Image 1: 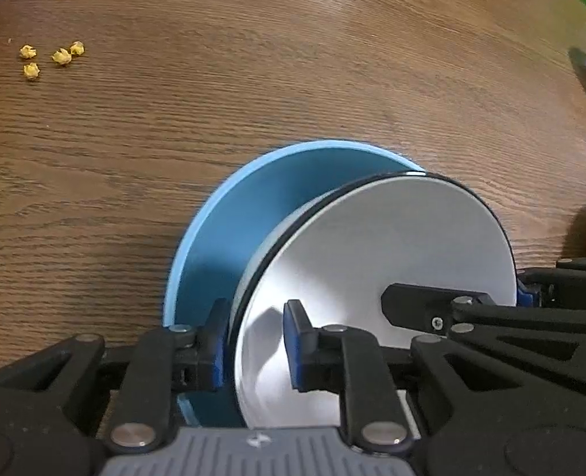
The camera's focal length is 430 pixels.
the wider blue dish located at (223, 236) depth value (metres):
0.161
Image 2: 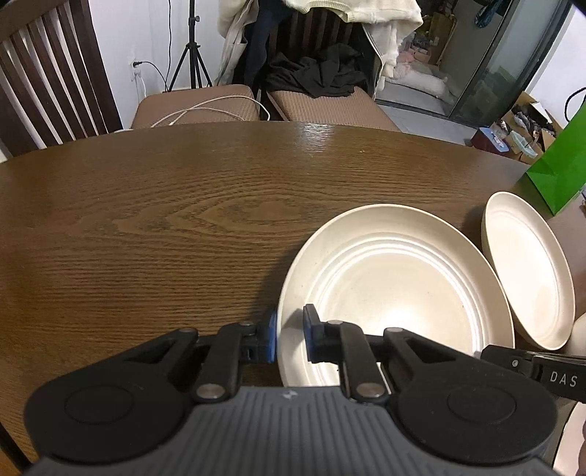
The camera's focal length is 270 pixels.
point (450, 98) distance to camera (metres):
2.091
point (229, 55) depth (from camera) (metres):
0.754
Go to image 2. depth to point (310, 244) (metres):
0.171
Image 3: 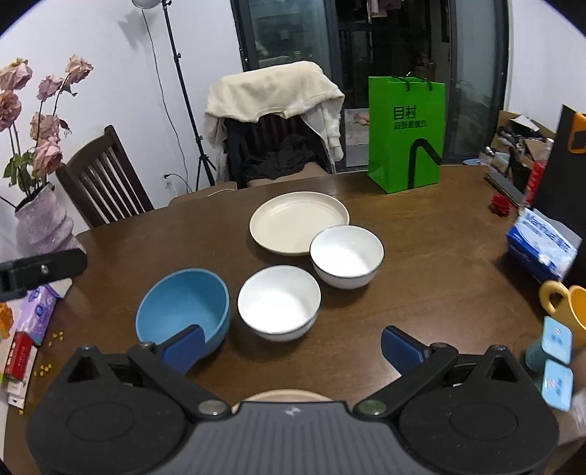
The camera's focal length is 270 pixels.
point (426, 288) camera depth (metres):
0.425
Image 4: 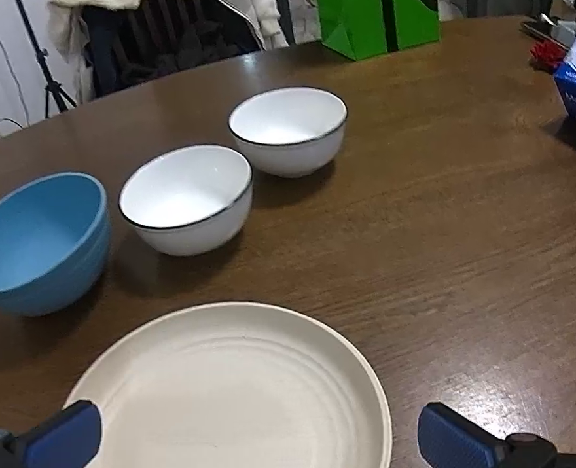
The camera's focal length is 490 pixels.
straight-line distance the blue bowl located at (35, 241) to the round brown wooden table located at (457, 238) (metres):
0.400
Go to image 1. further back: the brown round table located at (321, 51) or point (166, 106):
brown round table located at (321, 51)
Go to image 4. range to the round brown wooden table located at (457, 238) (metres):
0.408
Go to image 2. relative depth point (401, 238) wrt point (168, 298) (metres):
0.037
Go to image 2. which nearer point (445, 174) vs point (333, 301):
point (333, 301)
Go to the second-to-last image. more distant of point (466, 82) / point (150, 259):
point (466, 82)
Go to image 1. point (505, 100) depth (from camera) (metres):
0.354
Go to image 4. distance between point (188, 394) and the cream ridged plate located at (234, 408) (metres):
0.034
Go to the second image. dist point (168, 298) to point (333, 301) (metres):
0.113
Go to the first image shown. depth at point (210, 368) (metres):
0.099
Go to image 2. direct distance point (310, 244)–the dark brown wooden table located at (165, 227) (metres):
0.115
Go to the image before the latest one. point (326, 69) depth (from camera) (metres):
1.618
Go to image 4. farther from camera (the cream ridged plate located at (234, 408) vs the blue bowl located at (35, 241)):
blue bowl
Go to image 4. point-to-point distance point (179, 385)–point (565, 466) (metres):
0.277
